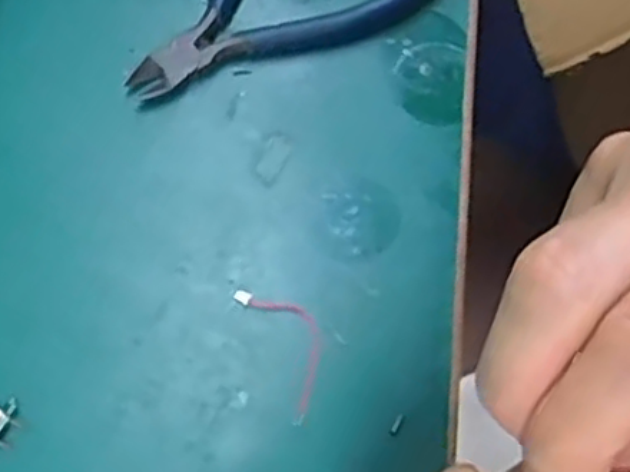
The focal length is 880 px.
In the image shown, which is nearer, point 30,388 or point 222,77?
point 30,388

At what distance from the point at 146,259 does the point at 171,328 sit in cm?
2.3

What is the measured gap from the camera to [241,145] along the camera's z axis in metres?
0.284

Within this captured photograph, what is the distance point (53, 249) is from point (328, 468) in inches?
4.20

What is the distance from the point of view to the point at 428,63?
0.976 ft

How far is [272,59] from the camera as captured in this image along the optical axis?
0.962 ft

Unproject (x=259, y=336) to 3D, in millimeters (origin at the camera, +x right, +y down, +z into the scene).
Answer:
(-17, 31, 268)

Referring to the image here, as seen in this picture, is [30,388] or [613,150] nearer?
[613,150]

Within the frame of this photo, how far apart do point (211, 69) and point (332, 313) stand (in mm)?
90

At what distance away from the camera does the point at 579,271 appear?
0.169 metres

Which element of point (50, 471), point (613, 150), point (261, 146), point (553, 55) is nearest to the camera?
point (613, 150)

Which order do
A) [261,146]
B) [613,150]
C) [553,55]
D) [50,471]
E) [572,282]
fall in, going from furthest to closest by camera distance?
[553,55]
[261,146]
[50,471]
[613,150]
[572,282]

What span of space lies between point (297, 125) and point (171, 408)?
99mm

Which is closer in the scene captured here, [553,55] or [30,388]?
[30,388]

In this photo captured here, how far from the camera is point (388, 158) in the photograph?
28.9cm

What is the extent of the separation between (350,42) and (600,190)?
0.114m

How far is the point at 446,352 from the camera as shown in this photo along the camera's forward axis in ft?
0.888

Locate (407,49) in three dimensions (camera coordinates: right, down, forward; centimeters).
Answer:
(3.1, -6.3, 29.9)

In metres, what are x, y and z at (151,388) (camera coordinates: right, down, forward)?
(-0.049, 0.046, 0.263)

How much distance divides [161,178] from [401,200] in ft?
0.253

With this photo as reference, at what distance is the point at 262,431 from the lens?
0.262 m

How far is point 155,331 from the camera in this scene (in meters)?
0.267

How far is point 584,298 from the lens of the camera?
0.168m
